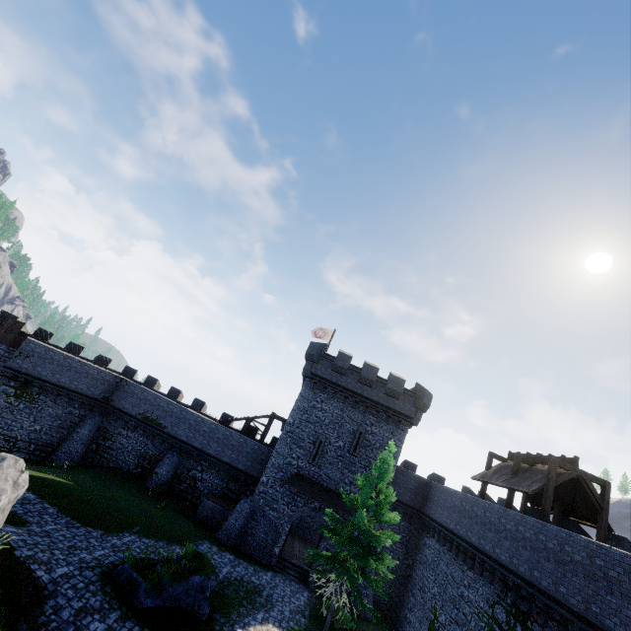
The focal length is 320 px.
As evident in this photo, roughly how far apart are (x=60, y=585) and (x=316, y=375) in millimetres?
19533

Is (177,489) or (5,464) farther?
(177,489)

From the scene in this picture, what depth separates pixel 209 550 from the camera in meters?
20.8

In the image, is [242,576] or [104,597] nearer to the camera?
[104,597]

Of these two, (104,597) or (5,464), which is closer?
(5,464)

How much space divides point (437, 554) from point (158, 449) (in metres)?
24.8

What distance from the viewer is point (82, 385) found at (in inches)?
1134

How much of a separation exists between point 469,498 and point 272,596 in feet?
45.8

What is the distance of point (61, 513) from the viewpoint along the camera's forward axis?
1712 centimetres

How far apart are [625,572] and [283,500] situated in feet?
66.5

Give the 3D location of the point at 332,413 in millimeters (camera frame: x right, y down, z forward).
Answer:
(1505, 8556, 27516)

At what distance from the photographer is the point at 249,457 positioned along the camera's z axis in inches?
1136

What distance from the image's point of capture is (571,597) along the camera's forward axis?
1217 centimetres

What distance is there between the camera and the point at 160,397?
30.4 metres

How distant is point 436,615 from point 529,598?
29.8 ft

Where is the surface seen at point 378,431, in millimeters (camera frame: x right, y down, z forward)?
(5389, 9971, 27156)

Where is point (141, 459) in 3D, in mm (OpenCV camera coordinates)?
(-15926, 13219, 28875)

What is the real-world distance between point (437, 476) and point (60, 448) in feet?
116

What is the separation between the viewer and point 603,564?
37.9ft

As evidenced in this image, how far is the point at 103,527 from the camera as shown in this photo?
17547 mm

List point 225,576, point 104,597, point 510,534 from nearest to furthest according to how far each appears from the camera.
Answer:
point 104,597 < point 510,534 < point 225,576

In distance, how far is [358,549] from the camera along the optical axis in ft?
54.5

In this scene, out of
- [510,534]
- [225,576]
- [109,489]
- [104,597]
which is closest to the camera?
[104,597]
